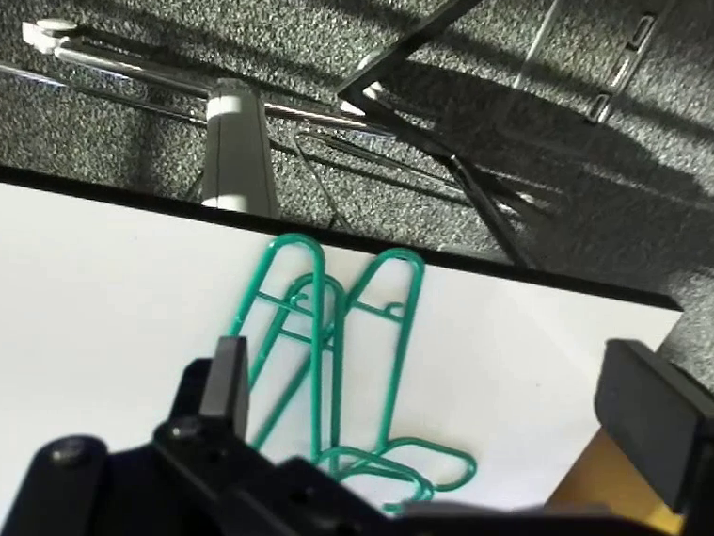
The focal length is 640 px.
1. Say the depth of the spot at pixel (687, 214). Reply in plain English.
The spot at pixel (687, 214) lies at roughly 154 cm from the camera.
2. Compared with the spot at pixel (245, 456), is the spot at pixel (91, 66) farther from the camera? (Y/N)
Y.
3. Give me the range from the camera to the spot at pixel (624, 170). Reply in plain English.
The photo places the spot at pixel (624, 170) at a depth of 144 cm.
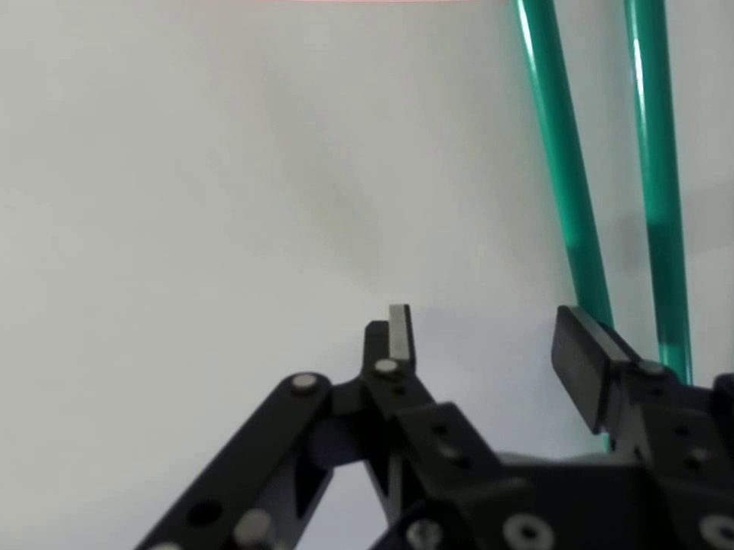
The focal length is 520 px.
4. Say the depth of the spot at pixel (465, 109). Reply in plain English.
The spot at pixel (465, 109) lies at roughly 15 cm from the camera.
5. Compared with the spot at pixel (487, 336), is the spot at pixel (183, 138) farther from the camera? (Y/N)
N.
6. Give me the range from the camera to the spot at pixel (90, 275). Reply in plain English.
The photo places the spot at pixel (90, 275) at a depth of 17 cm.
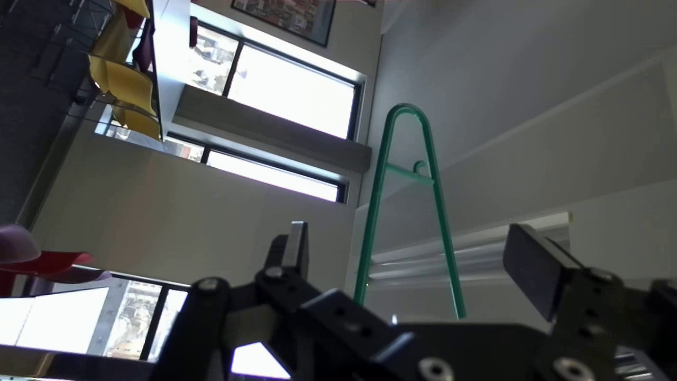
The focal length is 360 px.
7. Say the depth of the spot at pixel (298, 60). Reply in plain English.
The spot at pixel (298, 60) lies at roughly 492 cm from the camera.
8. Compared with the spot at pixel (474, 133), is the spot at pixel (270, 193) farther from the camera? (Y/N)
Y.
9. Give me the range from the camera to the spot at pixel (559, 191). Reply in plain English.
The photo places the spot at pixel (559, 191) at a depth of 134 cm.
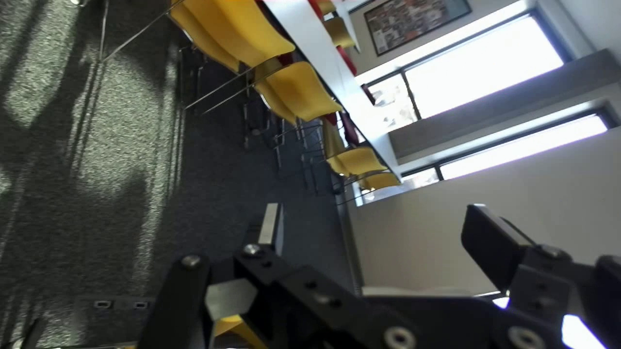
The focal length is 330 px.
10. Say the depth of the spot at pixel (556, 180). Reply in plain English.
The spot at pixel (556, 180) lies at roughly 318 cm from the camera.
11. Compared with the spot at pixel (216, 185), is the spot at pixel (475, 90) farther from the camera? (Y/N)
Y.
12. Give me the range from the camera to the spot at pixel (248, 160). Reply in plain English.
The photo places the spot at pixel (248, 160) at a depth of 247 cm.
